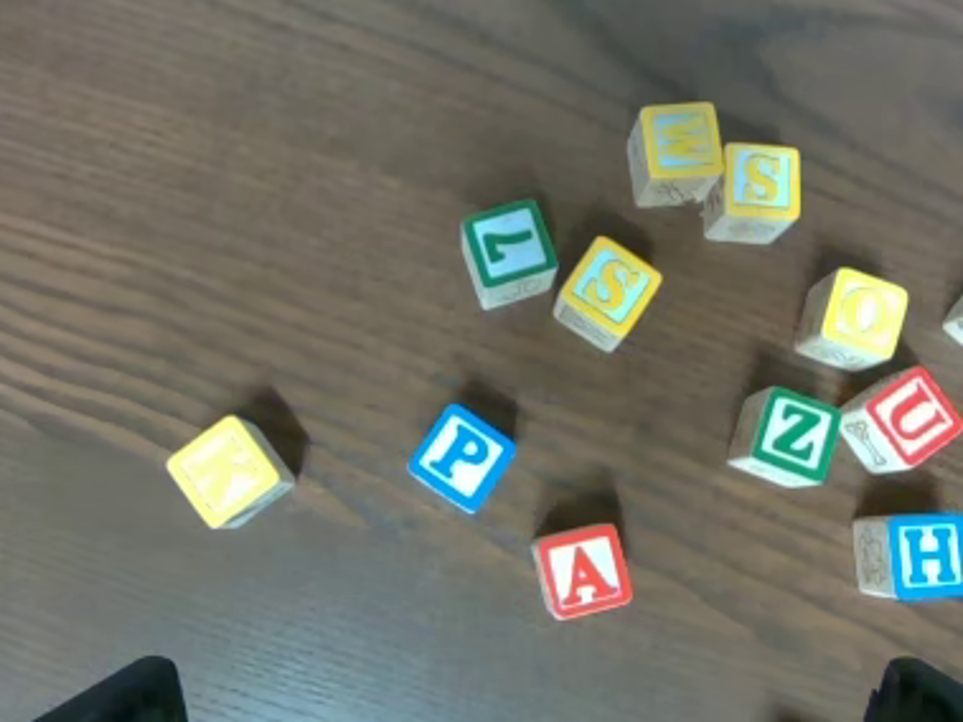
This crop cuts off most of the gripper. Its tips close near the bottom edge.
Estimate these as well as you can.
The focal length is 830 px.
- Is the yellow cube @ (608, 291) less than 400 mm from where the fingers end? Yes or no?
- Yes.
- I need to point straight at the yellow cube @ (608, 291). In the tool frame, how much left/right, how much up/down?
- Move the gripper 1.3 in right and 0.9 in down.
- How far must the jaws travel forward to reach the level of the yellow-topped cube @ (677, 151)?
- About 10.5 in along the axis.
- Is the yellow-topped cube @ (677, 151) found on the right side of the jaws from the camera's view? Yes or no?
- Yes.
